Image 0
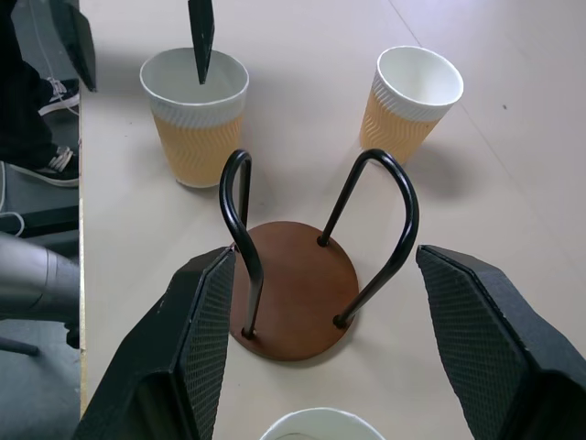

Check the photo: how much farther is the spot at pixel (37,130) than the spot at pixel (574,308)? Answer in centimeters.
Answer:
75.1
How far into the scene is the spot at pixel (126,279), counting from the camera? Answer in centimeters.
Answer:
26.1
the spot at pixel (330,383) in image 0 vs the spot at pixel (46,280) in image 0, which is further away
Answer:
spot at pixel (46,280) in image 0
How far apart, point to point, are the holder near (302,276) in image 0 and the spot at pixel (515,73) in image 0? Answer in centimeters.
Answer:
41.6
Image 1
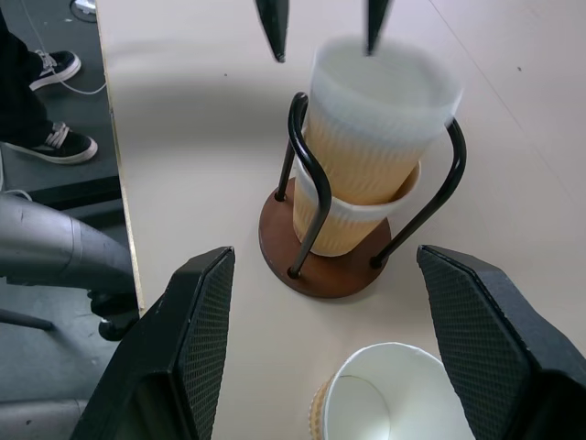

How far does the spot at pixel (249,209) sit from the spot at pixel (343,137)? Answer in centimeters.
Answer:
14.2
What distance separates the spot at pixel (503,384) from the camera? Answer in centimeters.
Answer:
6.4
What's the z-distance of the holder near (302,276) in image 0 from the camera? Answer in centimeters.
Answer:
27.3
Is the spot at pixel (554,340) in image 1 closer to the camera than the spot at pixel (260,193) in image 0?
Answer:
Yep.
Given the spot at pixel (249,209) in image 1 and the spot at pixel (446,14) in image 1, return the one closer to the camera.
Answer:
spot at pixel (249,209) in image 1
